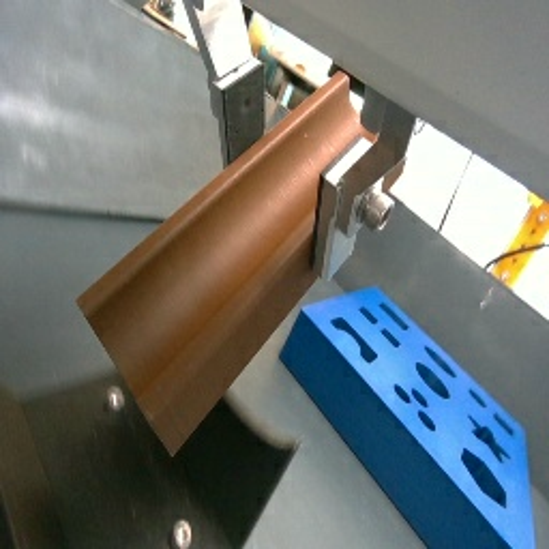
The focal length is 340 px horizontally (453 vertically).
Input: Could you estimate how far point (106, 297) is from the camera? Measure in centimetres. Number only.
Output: 10.0
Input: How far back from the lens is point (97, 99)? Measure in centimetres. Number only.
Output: 37.0
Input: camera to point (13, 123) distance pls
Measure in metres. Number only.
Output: 0.302
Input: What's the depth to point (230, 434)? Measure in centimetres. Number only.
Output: 18.3
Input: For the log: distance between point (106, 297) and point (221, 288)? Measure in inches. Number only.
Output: 1.4
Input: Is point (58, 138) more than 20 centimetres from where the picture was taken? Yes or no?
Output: Yes.
